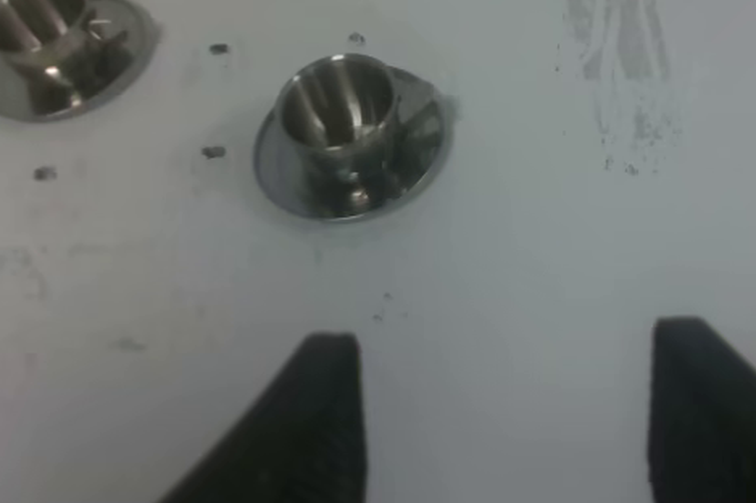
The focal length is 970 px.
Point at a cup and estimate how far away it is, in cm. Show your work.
Location: (336, 112)
Edges: (320, 59), (361, 182)
Size in pixels = sqrt((361 - 320)**2 + (182 - 59)**2) = 130 px
Actual size ~ 6.1 cm
Distance = focal length * actual size / size in pixels = 970 * 6.1 / 130 = 45.5 cm
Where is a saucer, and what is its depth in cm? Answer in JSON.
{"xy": [310, 197], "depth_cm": 44.8}
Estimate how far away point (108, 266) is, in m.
0.45
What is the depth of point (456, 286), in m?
0.42
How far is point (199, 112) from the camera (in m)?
0.51
